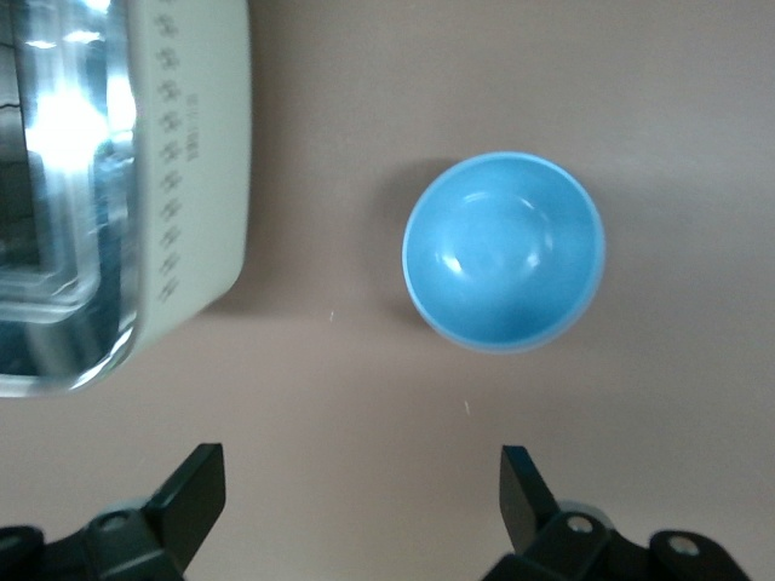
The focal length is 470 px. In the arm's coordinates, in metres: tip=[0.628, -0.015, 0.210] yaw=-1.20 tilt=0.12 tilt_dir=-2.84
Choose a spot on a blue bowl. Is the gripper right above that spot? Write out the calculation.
Blue bowl: at (504, 239)
Spot straight below the gripper: (380, 316)
Offset right in the picture ≈ 0.095 m
Offset up in the picture ≈ 0.062 m
Picture right, in the arm's axes = (cos(yaw), sin(yaw)) = (cos(-1.20), sin(-1.20)) = (0.362, -0.932)
Picture up, in the arm's axes = (-sin(yaw), cos(yaw)) = (0.932, 0.362)
Move = offset right · picture right + offset up · picture up = 0.095 · (0.362, -0.932) + 0.062 · (0.932, 0.362) = (0.092, -0.066) m
Target = tip + move = (0.628, -0.015) + (0.092, -0.066) = (0.720, -0.081) m
Distance to move = √(0.092² + (-0.066)²) = 0.113 m
Lined up (within 0.02 m)? 0.113 ≥ 0.02, so no
